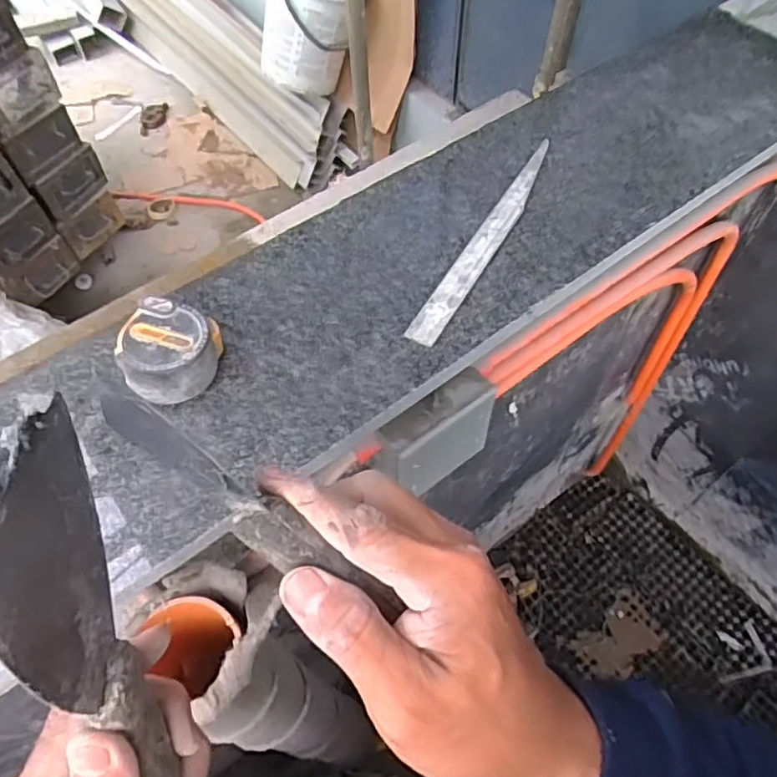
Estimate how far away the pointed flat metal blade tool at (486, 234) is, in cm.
55.6
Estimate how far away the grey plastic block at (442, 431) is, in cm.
60.6
